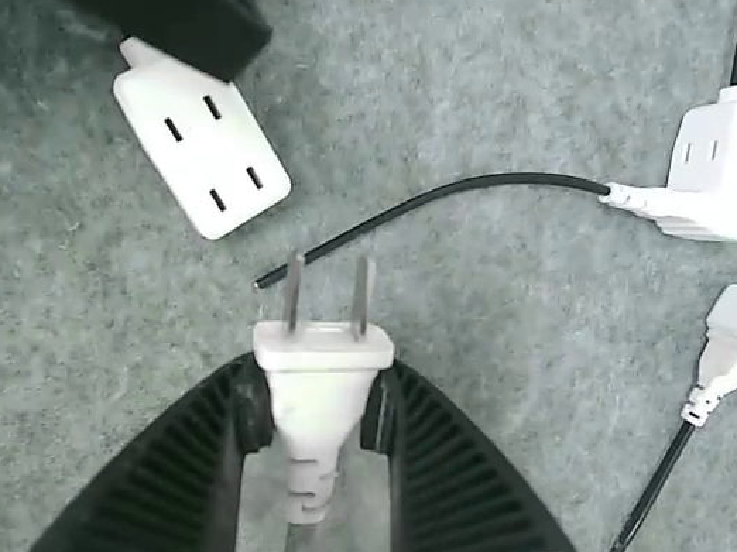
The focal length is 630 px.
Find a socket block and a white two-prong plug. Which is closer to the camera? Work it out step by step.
Socket block: at (204, 153), depth ≈ 17.2 cm
White two-prong plug: at (321, 360), depth ≈ 11.9 cm
Depths: 11.9 < 17.2
Closer: white two-prong plug
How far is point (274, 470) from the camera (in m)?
0.21
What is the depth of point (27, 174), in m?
0.18
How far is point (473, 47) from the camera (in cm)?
21.5
